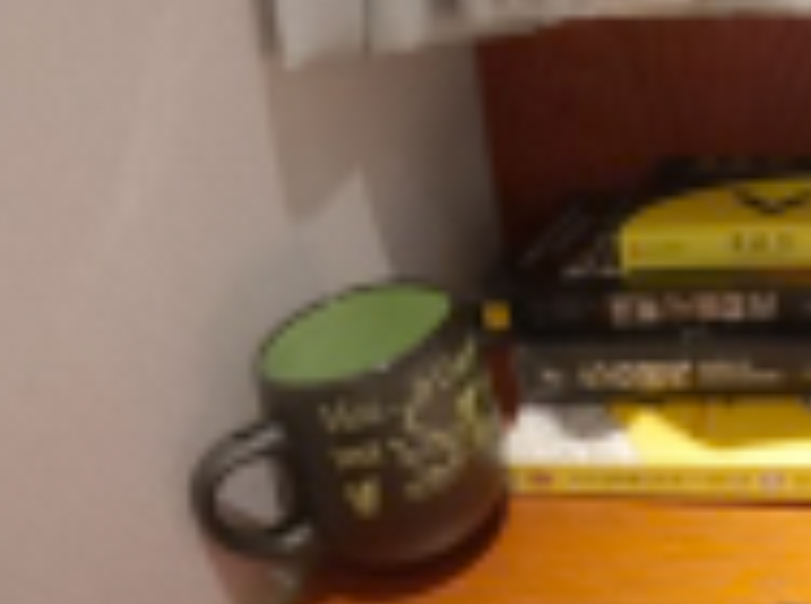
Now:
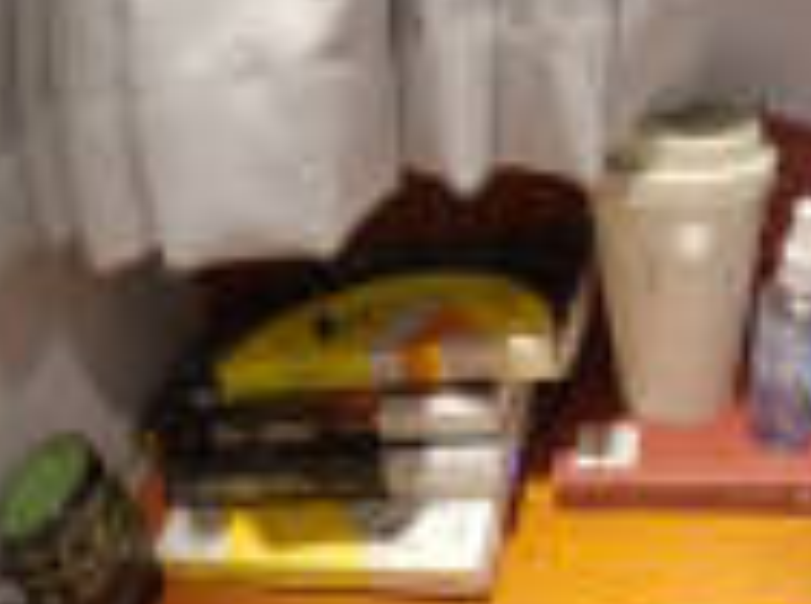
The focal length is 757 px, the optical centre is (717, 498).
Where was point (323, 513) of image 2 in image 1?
[775, 411]
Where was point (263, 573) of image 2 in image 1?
[693, 479]
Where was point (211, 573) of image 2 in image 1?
[599, 483]
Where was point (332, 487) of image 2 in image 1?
[799, 376]
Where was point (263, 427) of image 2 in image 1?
[697, 300]
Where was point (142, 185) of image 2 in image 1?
out of view
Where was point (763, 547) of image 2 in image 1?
out of view
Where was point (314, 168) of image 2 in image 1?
out of view
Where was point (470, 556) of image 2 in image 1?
out of view
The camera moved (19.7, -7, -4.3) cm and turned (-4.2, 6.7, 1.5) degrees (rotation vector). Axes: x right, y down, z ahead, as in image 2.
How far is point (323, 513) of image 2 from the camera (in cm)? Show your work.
Match in image 1: (775, 411)
Lens distortion: too large to triangulate
Depth ~ 36.4 cm
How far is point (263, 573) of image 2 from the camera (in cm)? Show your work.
Match in image 1: (693, 479)
Lens distortion: too large to triangulate
Depth ~ 35.1 cm
